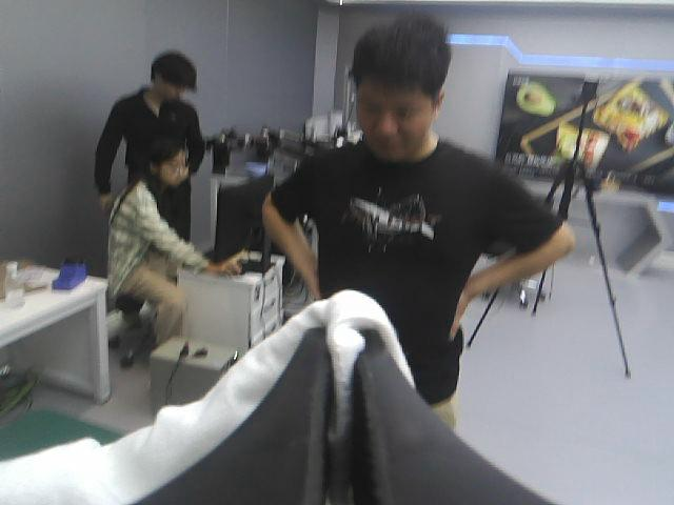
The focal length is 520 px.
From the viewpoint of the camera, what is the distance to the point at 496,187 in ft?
3.22

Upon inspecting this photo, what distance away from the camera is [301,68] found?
5.43 metres

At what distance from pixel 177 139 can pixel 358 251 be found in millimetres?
1807

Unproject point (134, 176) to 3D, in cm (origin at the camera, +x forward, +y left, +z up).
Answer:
(245.3, 94.5, 24.4)

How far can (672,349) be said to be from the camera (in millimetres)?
3367

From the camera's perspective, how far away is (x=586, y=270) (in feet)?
16.18

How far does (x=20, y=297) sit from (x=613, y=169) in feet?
14.25

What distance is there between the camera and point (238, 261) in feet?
7.78

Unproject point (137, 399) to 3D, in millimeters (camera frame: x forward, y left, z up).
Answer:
(2536, 959, -829)

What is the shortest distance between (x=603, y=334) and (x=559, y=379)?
0.84 meters

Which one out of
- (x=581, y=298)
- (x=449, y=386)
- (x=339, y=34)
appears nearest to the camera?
(x=449, y=386)

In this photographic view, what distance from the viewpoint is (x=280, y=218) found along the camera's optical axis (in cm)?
119.3

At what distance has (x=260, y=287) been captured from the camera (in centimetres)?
241.4

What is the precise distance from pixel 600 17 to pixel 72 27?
4.01 metres

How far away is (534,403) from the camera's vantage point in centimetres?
267.3

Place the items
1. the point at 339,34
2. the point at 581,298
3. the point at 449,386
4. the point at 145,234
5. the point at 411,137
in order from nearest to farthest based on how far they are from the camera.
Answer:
the point at 411,137 < the point at 449,386 < the point at 145,234 < the point at 581,298 < the point at 339,34

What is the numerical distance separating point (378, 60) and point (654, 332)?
12.033 feet

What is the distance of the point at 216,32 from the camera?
3968 millimetres

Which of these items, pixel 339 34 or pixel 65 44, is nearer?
pixel 65 44

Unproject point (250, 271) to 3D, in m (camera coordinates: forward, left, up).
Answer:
(2.422, 0.399, -0.204)

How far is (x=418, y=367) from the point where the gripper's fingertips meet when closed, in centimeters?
103.1

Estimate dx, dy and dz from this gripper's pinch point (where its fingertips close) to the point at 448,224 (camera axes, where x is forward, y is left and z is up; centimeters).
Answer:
(85.0, -20.8, 3.9)

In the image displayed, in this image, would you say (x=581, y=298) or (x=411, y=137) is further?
(x=581, y=298)

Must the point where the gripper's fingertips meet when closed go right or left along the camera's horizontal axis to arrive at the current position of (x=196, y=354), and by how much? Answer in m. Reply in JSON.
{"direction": "left", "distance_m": 0.625}

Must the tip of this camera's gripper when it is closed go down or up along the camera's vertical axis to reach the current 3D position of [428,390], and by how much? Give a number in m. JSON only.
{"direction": "down", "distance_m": 0.321}

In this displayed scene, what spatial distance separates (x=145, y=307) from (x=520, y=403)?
207.0 cm
